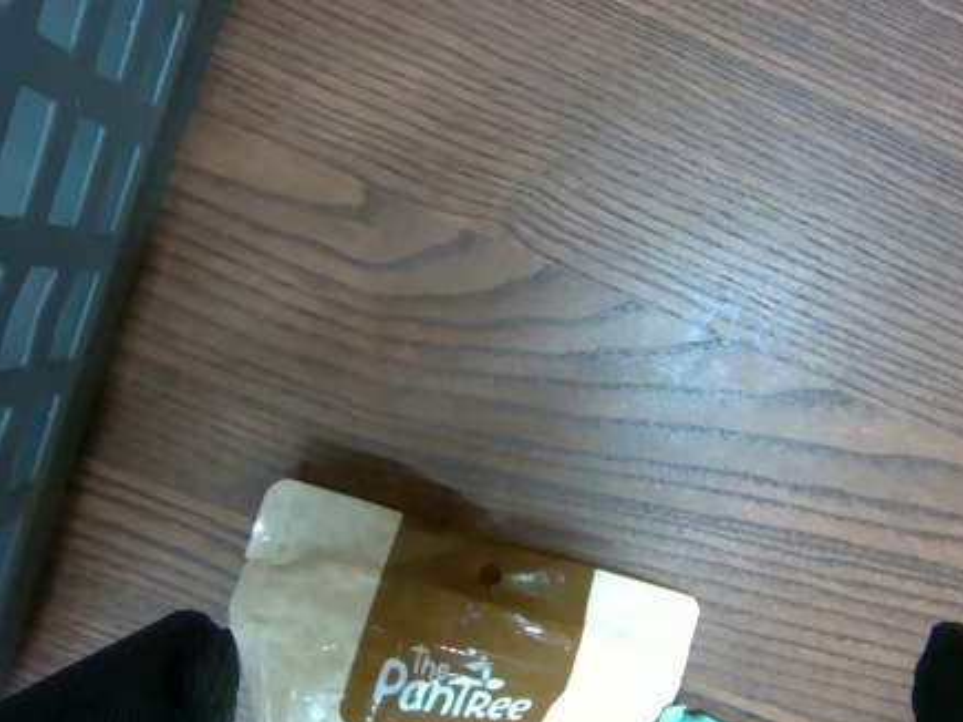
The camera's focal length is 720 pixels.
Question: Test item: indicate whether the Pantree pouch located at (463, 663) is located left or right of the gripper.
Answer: left

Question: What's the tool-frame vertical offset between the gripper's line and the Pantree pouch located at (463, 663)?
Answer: down 10.3 cm

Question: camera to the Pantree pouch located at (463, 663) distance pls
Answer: 22.8 cm

